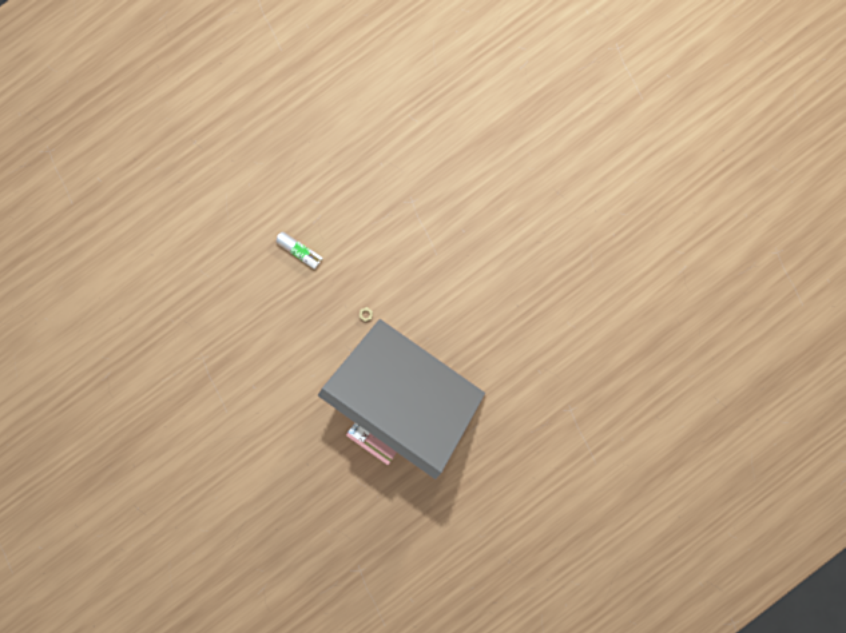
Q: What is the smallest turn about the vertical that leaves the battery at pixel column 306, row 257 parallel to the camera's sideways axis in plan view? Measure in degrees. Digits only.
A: 34
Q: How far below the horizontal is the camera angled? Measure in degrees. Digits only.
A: 87
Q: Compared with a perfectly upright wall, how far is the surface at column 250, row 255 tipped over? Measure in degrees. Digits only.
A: 90
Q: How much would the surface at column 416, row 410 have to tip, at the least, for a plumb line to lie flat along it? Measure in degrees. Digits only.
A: 42
